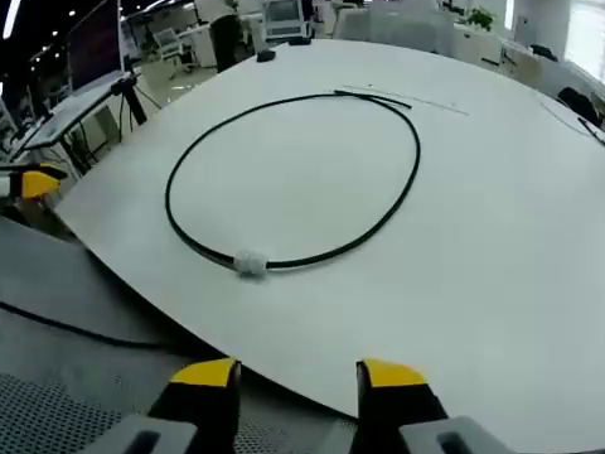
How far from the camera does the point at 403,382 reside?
0.082 meters

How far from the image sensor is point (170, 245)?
0.971ft

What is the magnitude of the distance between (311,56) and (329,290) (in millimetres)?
838

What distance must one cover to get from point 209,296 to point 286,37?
305.1cm

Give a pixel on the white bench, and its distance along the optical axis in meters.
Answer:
(506, 256), 0.238 meters

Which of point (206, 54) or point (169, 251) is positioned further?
point (206, 54)

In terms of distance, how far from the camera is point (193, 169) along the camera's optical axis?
0.393 metres

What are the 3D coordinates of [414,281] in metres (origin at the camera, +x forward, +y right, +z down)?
(0.236, 0.107, 0.051)

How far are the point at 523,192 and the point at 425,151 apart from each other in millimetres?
172

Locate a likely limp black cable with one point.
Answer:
(168, 199)

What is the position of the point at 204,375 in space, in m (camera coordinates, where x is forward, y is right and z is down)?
(0.087, -0.038, 0.057)

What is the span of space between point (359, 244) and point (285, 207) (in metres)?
0.100

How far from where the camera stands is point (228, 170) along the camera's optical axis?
1.234 ft

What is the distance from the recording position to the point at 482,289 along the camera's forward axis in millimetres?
219

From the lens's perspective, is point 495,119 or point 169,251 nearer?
point 169,251

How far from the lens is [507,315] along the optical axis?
0.196 metres

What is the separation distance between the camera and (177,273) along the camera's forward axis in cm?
26.9

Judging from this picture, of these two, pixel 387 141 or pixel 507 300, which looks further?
pixel 387 141

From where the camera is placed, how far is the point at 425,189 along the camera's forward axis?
1.026 feet
